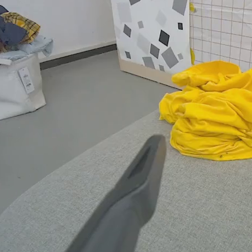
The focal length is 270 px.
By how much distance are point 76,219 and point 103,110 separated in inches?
40.30

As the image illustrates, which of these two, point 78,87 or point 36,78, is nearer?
point 36,78

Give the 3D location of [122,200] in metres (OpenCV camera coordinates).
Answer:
(-0.001, 0.022, 0.082)

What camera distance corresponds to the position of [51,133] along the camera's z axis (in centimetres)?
120.1

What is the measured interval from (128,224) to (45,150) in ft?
3.491

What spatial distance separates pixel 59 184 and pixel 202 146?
19.0cm

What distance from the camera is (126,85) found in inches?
59.80

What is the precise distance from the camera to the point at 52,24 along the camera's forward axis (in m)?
1.792

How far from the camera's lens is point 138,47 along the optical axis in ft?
4.848

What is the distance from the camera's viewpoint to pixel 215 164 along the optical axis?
0.323 metres

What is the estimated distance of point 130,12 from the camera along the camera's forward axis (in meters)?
1.400

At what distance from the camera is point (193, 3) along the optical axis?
109.4 cm

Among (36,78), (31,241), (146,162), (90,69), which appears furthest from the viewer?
(90,69)

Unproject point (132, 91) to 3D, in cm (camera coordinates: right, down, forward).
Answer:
(3.7, -18.1, 144.5)

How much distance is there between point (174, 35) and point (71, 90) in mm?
632

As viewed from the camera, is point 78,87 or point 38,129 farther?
point 78,87

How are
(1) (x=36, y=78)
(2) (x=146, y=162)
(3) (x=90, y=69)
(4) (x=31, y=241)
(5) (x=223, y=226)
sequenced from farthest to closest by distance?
1. (3) (x=90, y=69)
2. (1) (x=36, y=78)
3. (4) (x=31, y=241)
4. (5) (x=223, y=226)
5. (2) (x=146, y=162)

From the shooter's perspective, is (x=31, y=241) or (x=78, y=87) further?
(x=78, y=87)

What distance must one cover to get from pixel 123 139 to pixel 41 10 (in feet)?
5.031

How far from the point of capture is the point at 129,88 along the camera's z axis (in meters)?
1.475

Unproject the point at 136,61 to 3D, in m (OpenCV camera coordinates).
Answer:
(0.059, -0.362, 1.536)

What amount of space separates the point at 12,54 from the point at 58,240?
42.88 inches

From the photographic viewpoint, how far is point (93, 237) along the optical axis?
0.071m
